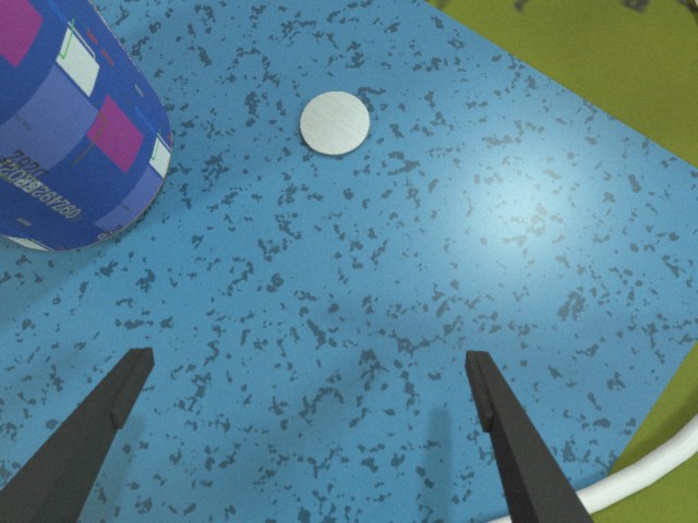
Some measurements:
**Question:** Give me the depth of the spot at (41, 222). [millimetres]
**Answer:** Somewhere near 167 mm.

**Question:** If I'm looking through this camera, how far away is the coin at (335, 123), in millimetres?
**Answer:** 198 mm, roughly.

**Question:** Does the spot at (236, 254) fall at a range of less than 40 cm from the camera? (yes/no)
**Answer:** Yes

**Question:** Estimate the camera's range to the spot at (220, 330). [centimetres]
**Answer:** I'd say 18.5 cm.

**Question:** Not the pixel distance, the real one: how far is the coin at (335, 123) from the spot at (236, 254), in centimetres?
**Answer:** The distance is about 5.2 cm.

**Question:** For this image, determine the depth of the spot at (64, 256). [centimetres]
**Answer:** Close to 19.4 cm.

